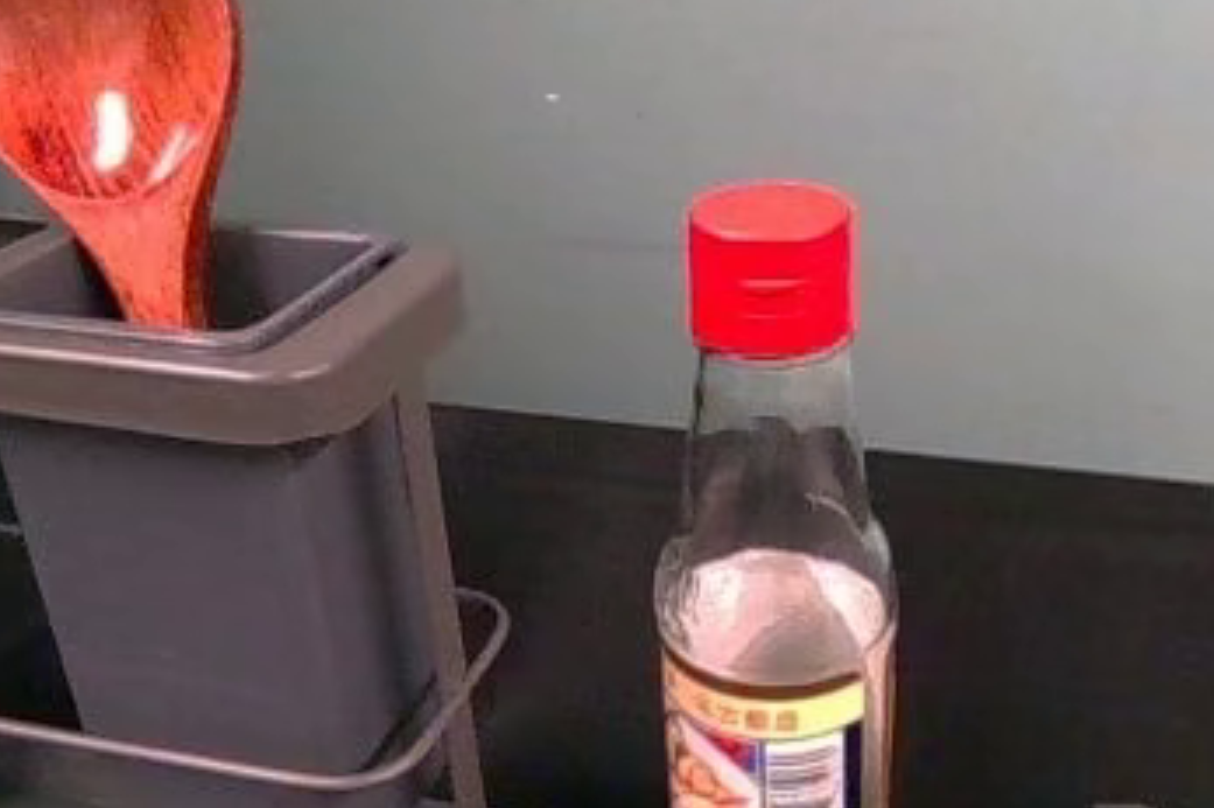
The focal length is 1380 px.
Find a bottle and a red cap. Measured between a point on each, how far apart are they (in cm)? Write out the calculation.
Bottle: at (771, 589), depth ≈ 25.3 cm
Red cap: at (771, 243), depth ≈ 24.1 cm
Difference in the image plane ≈ 6.3 cm
Depth difference = 25.3 − 24.1 = 1.2 cm
Total distance = √(difference in the image plane² + depth difference²) = √(6.3² + 1.2²) = 6.4 cm
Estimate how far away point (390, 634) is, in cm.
25.8
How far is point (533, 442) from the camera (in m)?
0.523
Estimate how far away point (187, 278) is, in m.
0.260
